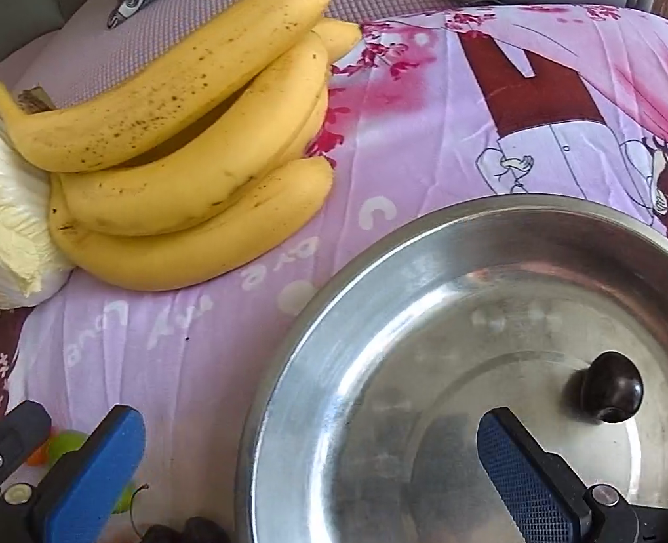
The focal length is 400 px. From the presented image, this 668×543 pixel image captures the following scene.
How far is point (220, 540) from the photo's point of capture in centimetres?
14.3

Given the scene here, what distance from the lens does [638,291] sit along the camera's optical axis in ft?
0.491

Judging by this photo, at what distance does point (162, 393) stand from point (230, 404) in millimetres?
42

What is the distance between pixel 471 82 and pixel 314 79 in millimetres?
118

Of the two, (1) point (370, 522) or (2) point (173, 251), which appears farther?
(2) point (173, 251)

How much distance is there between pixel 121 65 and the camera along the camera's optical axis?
1.195 feet

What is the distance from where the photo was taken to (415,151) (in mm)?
222

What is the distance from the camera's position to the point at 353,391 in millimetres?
170

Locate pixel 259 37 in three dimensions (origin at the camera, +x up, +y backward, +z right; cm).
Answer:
(10.6, -15.6, -3.1)

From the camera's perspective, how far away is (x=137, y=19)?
1.271 ft

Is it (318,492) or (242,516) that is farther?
(318,492)

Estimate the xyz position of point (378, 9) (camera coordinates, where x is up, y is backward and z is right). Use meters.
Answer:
(0.243, -0.314, 0.045)

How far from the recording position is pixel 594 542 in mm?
53

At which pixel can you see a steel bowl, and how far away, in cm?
(432, 288), 17.5 cm

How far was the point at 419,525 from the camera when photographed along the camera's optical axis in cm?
14.4

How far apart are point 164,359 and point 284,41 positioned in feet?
0.571

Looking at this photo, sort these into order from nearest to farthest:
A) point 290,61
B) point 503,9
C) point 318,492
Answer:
point 318,492, point 290,61, point 503,9

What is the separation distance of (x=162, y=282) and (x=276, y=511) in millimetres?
136
